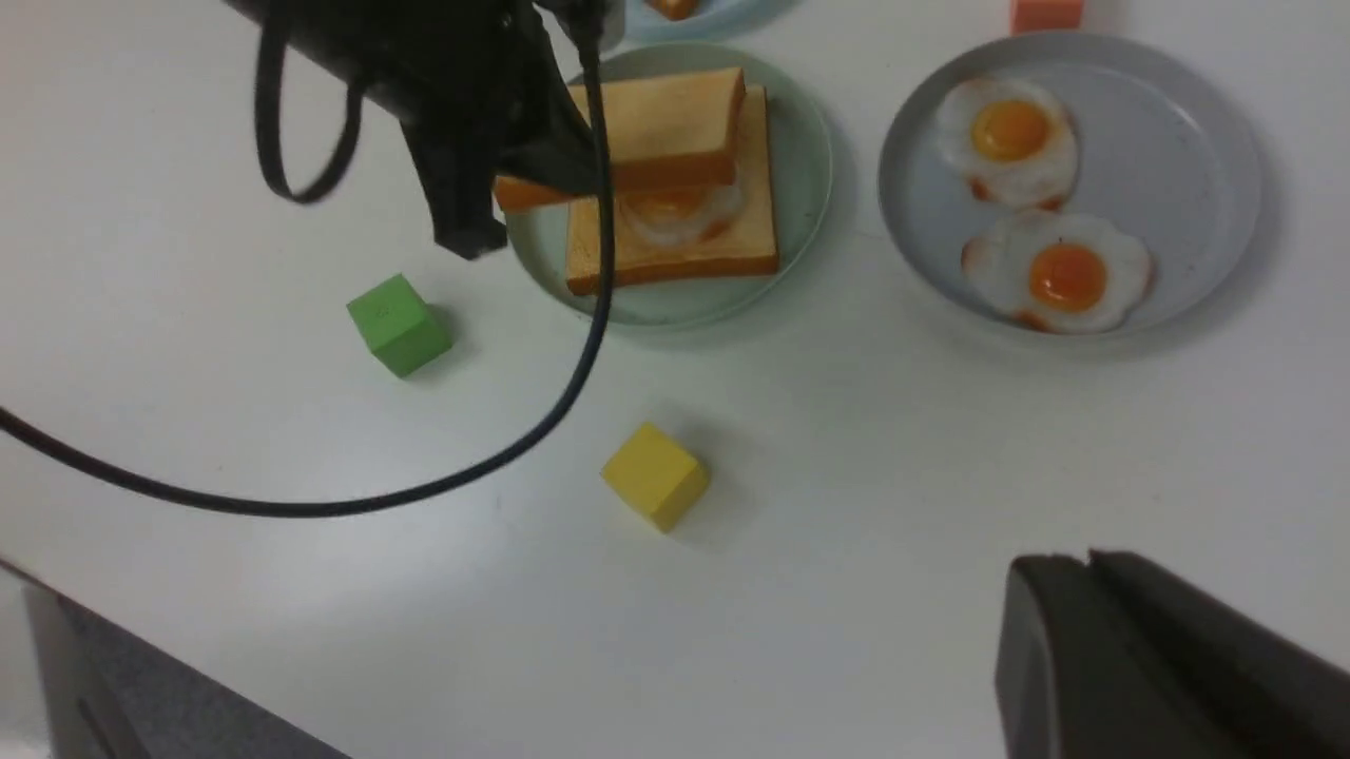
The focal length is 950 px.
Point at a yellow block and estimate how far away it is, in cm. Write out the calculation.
Pixel: (654, 472)
Opposite edges: (622, 447), (689, 506)
Size in pixels = √((689 − 622)² + (506 − 447)²) = 89 px
True size ≈ 4.5 cm
Distance from the camera = focal length × true size / size in pixels = 950 × 4.5 / 89 = 48.0 cm
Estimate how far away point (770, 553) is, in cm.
46.5
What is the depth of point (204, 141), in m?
0.624
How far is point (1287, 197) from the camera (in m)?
0.497
